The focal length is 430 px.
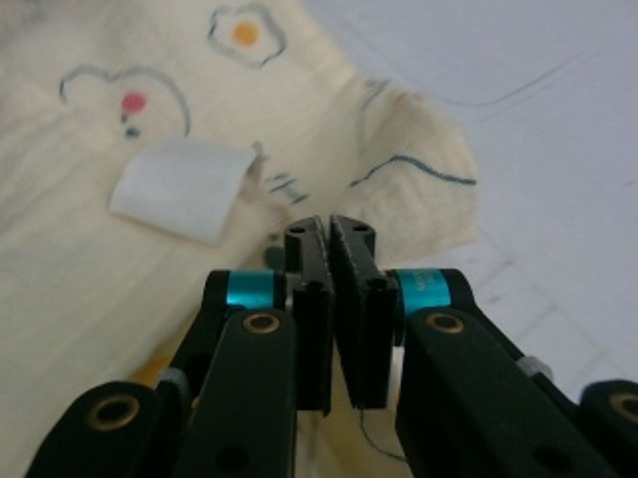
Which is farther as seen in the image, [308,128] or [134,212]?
[308,128]

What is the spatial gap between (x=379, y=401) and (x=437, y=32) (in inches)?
7.43

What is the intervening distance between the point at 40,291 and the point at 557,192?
0.18 m

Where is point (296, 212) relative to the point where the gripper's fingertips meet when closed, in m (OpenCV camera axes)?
(-0.006, -0.014, 0.017)

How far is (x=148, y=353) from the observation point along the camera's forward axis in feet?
0.32

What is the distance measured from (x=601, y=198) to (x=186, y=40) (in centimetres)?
17.4

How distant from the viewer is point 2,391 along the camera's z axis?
0.11 metres

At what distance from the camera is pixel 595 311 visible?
0.15 m

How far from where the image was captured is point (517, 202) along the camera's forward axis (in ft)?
0.56

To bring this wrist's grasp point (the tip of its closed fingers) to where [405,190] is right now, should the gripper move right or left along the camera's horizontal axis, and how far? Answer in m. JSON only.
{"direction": "right", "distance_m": 0.025}

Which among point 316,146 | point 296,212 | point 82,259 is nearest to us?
point 82,259

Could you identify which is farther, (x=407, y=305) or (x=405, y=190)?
(x=405, y=190)

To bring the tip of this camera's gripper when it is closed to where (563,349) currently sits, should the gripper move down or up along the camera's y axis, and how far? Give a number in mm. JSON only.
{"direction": "down", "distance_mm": 29}

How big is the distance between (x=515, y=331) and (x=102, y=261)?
0.13m

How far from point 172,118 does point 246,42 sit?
4.8 centimetres

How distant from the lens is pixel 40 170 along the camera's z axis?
11.6 centimetres

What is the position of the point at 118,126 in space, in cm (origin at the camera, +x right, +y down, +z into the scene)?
(-7.2, -4.1, 15.0)

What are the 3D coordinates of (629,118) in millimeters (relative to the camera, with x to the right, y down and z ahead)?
(137, -54, 204)

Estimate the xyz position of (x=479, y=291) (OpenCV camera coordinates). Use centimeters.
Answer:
(5.2, 1.7, 14.8)

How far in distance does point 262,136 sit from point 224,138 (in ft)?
0.04

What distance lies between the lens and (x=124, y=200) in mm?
115

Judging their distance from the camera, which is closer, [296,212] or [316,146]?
[296,212]

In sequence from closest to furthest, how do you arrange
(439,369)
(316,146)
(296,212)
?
1. (439,369)
2. (296,212)
3. (316,146)

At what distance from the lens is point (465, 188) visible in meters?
0.13

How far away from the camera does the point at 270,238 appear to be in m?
0.12

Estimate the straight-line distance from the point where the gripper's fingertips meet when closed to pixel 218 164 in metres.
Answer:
0.04

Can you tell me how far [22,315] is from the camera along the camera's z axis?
0.10m
